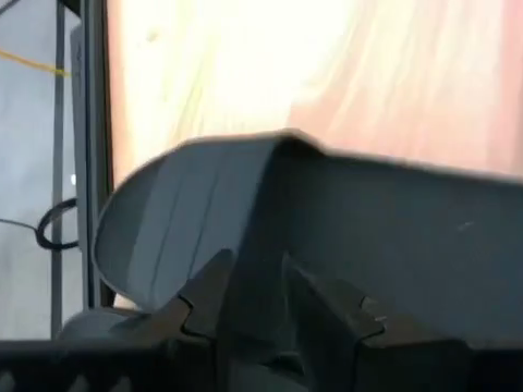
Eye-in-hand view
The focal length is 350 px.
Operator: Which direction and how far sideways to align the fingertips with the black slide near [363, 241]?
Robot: right by 0.045 m
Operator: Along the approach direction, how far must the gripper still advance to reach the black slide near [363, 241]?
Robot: 0.030 m
